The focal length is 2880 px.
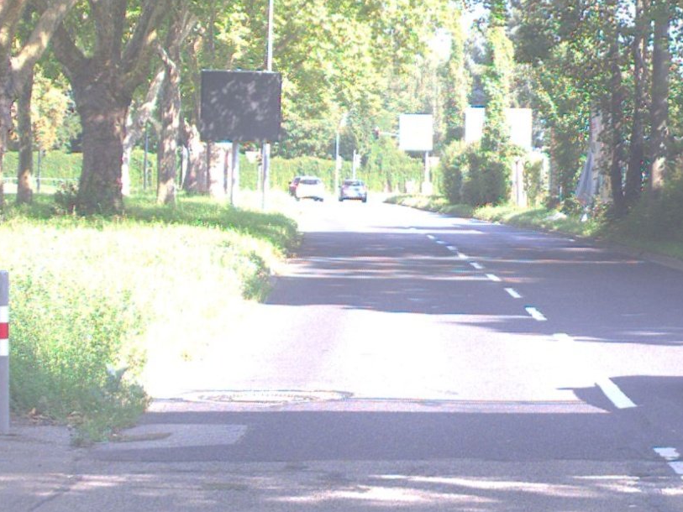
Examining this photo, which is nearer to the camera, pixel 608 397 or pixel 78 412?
pixel 78 412

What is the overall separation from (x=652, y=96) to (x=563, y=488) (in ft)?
175

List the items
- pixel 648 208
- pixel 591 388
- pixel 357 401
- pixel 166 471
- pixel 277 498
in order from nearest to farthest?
pixel 277 498 < pixel 166 471 < pixel 357 401 < pixel 591 388 < pixel 648 208

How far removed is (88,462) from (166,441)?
146 cm

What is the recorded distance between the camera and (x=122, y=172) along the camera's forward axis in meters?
59.6

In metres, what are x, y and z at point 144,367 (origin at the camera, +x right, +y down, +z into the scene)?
(-1.40, 0.78, 20.57)

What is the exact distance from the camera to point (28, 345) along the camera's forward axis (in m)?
17.6

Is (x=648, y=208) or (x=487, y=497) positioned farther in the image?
(x=648, y=208)

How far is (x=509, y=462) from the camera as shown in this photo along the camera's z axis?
15704 millimetres

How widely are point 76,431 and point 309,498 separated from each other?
14.3 feet

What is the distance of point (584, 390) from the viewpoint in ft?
68.8

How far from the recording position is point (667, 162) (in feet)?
221

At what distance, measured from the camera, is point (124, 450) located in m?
16.9

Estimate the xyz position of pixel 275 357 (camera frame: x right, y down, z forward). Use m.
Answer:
(-0.56, 0.86, 24.74)

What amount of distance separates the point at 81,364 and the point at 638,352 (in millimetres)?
7339

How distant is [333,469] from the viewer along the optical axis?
15.3m

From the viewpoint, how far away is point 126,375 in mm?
19111

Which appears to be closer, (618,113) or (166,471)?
(166,471)

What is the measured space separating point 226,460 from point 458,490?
230cm

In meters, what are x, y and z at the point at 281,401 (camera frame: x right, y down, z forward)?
(-0.42, 1.01, 20.13)

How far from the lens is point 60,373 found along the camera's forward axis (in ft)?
61.8

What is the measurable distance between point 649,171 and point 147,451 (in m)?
52.2

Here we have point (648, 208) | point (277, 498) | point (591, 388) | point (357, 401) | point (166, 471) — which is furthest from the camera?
point (648, 208)
